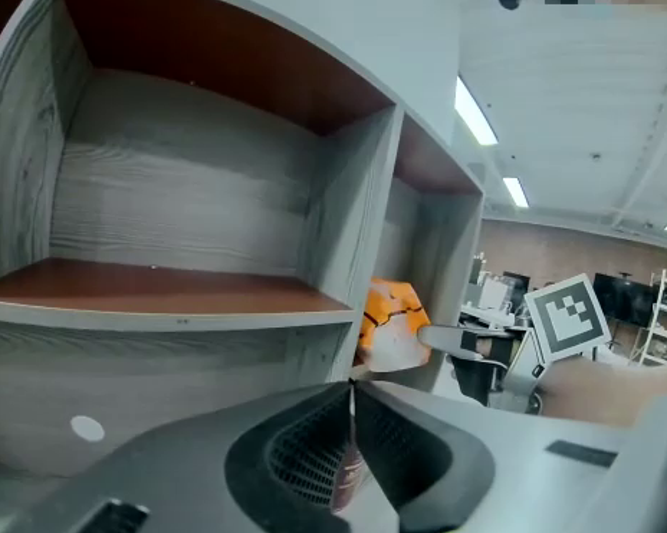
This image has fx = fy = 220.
The point at (518, 111) sits deeper in the scene than the shelf located at (180, 289), by 138.8 cm.
Of the point at (499, 246) and the point at (282, 283), the one farther from the camera is the point at (499, 246).
The point at (495, 86) has a depth from the camera of 140.7 cm.
From the look of it, the point at (315, 237) is 27.0 cm from the camera.
In this image, the depth of the point at (489, 229) is roughly 433.1 cm.
From the viewpoint of this photo, the point at (235, 257) is 25.4 cm away.
